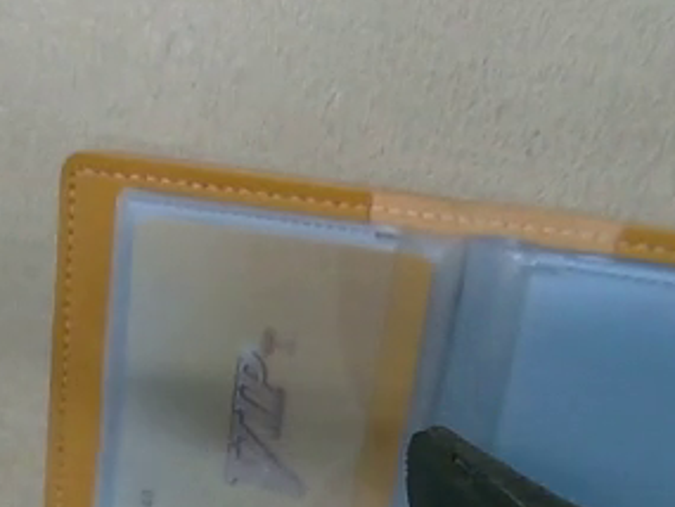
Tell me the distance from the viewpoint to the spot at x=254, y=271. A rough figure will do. 18 cm
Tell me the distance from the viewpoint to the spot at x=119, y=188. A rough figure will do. 18 cm
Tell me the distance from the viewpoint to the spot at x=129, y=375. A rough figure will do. 19 cm
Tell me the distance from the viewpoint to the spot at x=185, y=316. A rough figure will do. 18 cm
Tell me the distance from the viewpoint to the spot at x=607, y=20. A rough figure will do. 17 cm
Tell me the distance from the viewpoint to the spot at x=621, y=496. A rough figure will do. 17 cm
